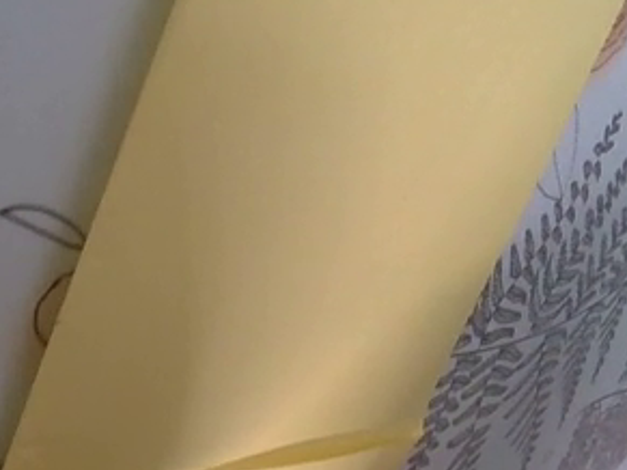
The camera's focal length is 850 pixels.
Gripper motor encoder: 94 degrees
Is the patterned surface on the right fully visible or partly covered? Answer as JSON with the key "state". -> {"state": "partly covered"}
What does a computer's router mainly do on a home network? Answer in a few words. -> Directs data between devices and the internet
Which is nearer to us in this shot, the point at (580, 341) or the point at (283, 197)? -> point at (283, 197)
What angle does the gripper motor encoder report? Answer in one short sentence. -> The gripper motor encoder reports 94 degrees.
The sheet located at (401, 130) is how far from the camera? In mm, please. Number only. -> 110
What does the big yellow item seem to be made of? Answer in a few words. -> Paper or thin card
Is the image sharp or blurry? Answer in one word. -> Blurry
